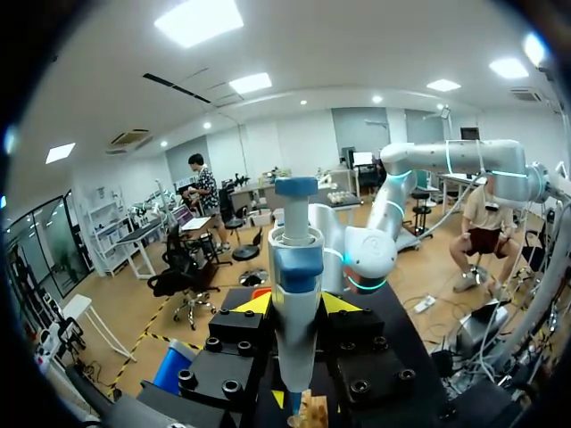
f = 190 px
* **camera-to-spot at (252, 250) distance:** 2.06 metres
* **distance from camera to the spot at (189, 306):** 1.58 metres
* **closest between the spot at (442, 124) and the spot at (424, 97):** the spot at (424, 97)
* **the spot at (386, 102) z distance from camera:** 3.78 metres
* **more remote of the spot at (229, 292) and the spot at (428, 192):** the spot at (428, 192)
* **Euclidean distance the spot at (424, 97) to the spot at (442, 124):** 2.53 metres
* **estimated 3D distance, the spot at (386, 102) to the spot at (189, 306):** 5.74 metres
